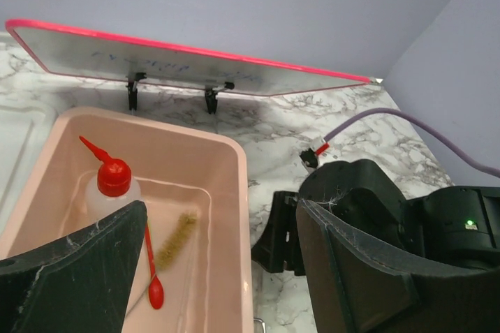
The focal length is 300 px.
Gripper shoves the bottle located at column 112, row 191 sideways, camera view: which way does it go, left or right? left
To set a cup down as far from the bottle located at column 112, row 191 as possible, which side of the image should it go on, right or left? right
